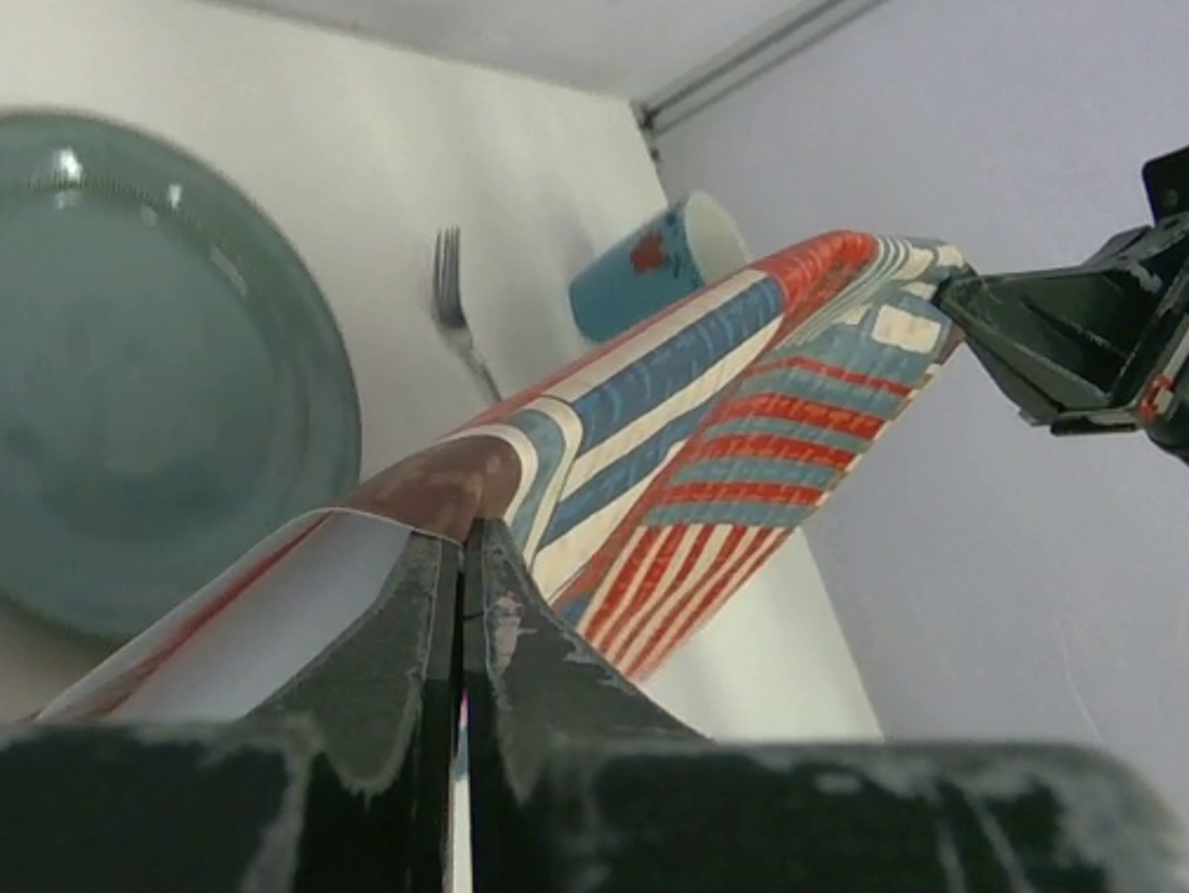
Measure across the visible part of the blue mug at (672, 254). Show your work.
True size: about 12.3 cm
Endpoints: (571, 309), (734, 221)
Size in pixels = sqrt((734 - 571)^2 + (309 - 221)^2) = 185 px
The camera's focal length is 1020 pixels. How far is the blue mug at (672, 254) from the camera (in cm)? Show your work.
Distance = focal length * true size / size in pixels = 1020 * 12.3 / 185 = 67.8 cm
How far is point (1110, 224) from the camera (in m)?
0.759
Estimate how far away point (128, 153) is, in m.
0.432
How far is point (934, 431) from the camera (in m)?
0.853
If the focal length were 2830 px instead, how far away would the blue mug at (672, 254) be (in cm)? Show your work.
Distance = focal length * true size / size in pixels = 2830 * 12.3 / 185 = 188.2 cm
